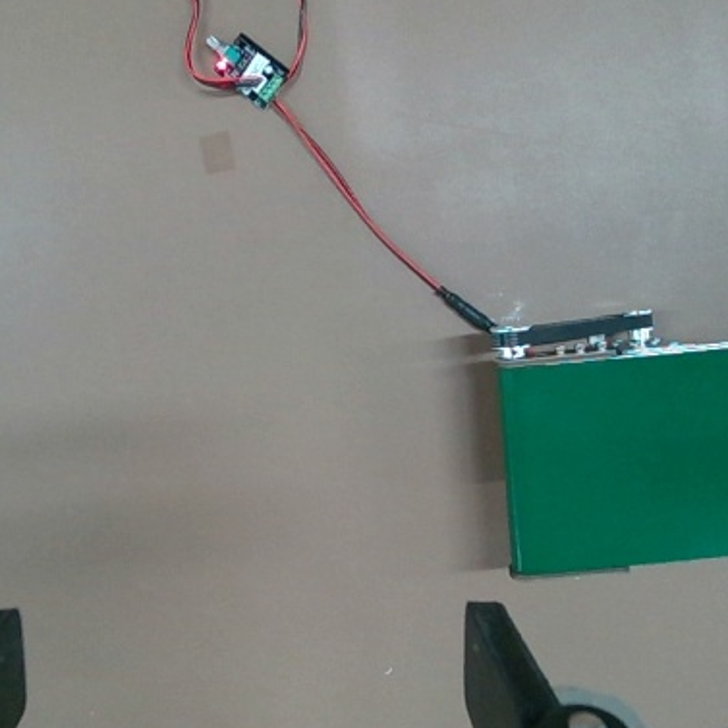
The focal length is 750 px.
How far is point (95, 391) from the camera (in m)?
0.596
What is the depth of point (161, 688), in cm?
61.7
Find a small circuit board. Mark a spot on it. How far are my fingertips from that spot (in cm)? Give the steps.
Where the fingertips would meet: pixel (248, 623), depth ≈ 16.4 cm
Small circuit board: pixel (240, 60), depth ≈ 56.0 cm
Forward = object depth - fingertip depth = 56.0 - 16.4 = 39.6 cm
Right of the fingertips ≈ -3.1 cm
Down from the fingertips ≈ -27.2 cm
Distance = √(forward² + right² + down²) = √(39.6² + (-3.1)² + (-27.2)²) = 48.1 cm
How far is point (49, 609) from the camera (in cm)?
61.4
